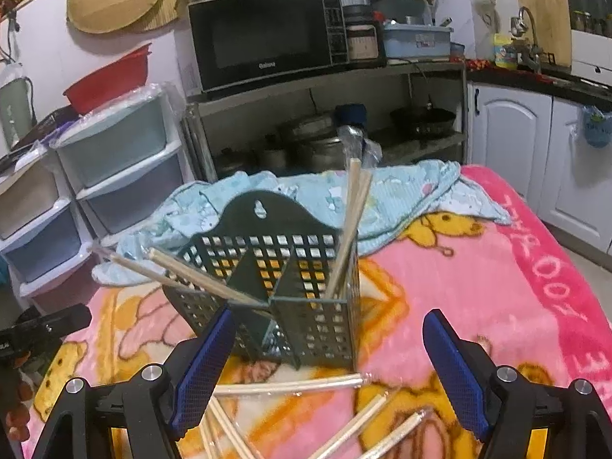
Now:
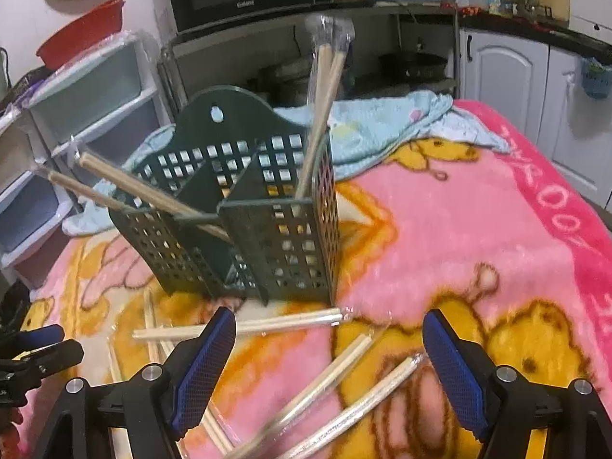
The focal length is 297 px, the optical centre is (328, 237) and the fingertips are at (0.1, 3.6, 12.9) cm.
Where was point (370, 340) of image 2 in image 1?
[385, 399]
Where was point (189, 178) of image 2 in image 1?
[234, 264]
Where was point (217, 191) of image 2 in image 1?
[257, 273]
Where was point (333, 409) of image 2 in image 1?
[355, 452]
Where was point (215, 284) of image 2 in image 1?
[256, 351]
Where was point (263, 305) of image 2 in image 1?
[295, 369]
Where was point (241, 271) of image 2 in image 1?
[277, 338]
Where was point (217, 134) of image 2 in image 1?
[259, 228]
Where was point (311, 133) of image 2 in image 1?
[343, 236]
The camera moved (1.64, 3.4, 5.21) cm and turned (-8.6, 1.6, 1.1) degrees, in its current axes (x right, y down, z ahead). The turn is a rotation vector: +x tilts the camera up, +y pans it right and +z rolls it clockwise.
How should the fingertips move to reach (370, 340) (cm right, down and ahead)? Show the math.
Same point in image 1: (385, 399)
Lens distortion: too large to triangulate
Depth by eye ~ 20.5 cm
Right of the camera ~ 3.0 cm
Down from the camera ~ 7.5 cm
Offset = (right, down, depth) - fingertips = (3.0, 7.5, 20.5) - (0.1, 3.6, 12.9) = (2.9, 3.9, 7.6) cm
Would closing now pinch that exact spot? no
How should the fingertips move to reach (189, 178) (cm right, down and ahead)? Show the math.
Same point in image 1: (234, 264)
Lens distortion: too large to triangulate
Depth by eye ~ 21.3 cm
Right of the camera ~ -11.0 cm
Down from the camera ~ -4.7 cm
Offset = (right, down, depth) - fingertips = (-11.0, -4.7, 21.3) - (0.1, 3.6, 12.9) = (-11.1, -8.3, 8.4) cm
Would closing now pinch that exact spot? no
